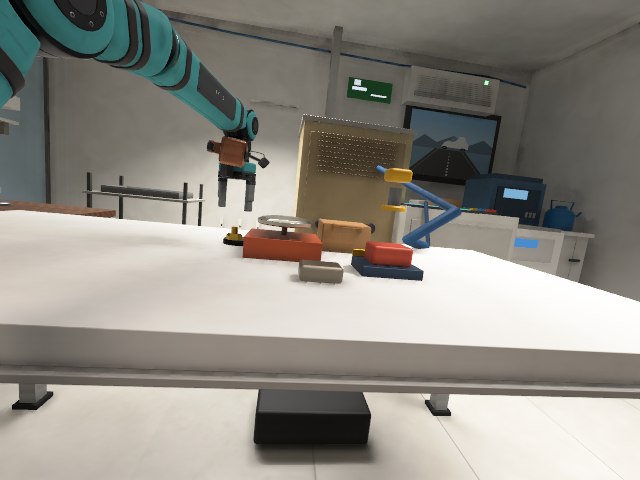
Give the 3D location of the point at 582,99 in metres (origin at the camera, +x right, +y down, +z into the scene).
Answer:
(3.153, -1.688, 3.689)

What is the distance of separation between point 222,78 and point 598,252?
4925 mm

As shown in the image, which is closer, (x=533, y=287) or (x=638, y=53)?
(x=533, y=287)

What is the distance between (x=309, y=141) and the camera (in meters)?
2.573

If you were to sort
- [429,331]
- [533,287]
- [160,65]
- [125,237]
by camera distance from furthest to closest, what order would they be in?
[125,237], [533,287], [160,65], [429,331]

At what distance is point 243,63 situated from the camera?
4.043 m

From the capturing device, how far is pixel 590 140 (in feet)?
11.638

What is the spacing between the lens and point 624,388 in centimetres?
43.7

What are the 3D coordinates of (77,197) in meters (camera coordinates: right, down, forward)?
(-3.207, -0.562, 4.062)

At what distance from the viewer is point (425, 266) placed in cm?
91.8

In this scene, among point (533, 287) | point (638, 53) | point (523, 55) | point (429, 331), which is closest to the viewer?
point (429, 331)

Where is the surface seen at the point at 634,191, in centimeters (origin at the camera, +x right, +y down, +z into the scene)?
(312.9, -48.3, 305.6)

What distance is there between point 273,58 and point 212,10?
0.863m

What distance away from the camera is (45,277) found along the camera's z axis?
491 millimetres

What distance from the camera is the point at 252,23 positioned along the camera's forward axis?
394.9 cm

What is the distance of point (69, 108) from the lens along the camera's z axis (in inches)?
153.31

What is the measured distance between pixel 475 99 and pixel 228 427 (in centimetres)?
467.3

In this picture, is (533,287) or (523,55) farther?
(523,55)

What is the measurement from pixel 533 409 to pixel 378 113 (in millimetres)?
3845

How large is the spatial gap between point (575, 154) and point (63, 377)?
4.921 m

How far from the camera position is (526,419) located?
1478mm

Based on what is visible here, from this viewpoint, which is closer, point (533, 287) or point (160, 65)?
point (160, 65)

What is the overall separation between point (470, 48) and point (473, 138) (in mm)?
1141
